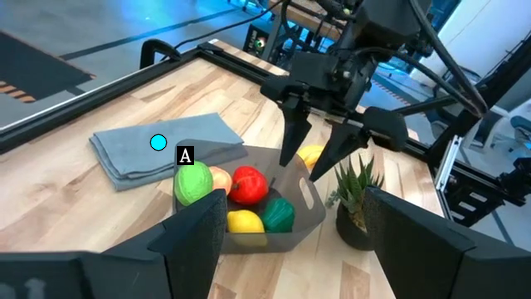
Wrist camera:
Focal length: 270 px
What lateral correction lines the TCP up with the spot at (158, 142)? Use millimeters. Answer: The TCP must translate sideways to align with the spot at (158, 142), by 197 mm left.
